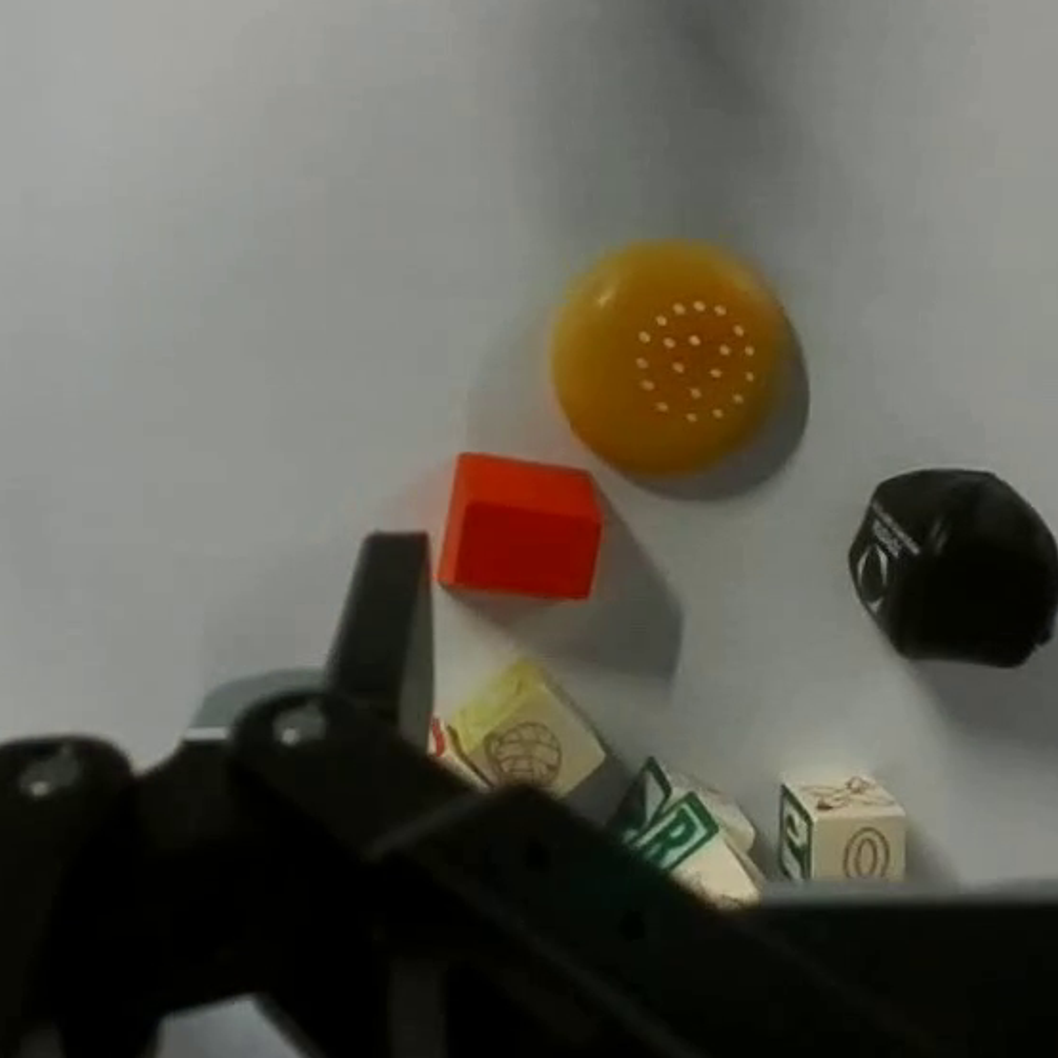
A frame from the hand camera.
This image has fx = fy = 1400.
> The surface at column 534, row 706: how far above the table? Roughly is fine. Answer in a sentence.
The surface at column 534, row 706 is 3 cm above the table.
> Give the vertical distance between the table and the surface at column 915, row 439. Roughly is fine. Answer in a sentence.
The surface at column 915, row 439 is 0 cm above the table.
